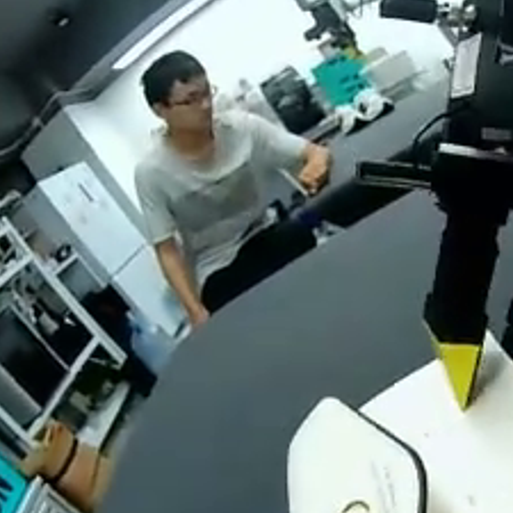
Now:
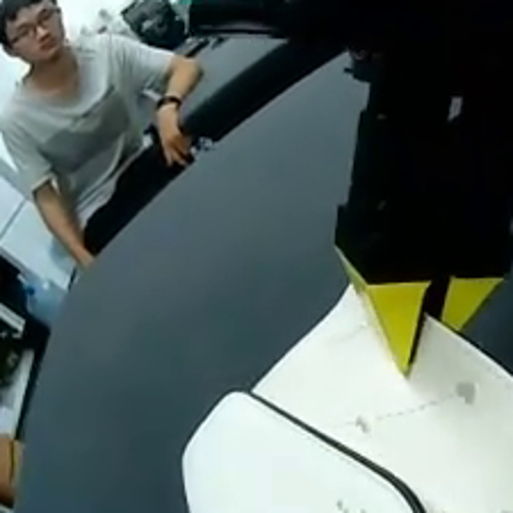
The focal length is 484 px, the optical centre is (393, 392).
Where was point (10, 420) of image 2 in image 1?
[94, 439]
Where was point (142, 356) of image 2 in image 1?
[253, 399]
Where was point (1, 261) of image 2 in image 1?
[114, 294]
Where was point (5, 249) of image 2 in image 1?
[120, 285]
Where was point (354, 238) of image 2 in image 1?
[434, 314]
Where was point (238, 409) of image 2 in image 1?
[337, 434]
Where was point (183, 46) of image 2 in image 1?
[315, 129]
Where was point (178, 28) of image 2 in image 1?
[313, 110]
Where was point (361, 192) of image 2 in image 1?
[441, 285]
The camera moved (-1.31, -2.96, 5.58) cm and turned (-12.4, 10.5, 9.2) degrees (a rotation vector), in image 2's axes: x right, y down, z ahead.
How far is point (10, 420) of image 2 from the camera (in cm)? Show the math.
Same point in image 1: (94, 439)
Lens distortion: too large to triangulate
Depth by eye ≈ 246.7 cm
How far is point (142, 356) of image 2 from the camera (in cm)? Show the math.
Same point in image 1: (253, 399)
Lens distortion: too large to triangulate
Depth by eye ≈ 36.2 cm
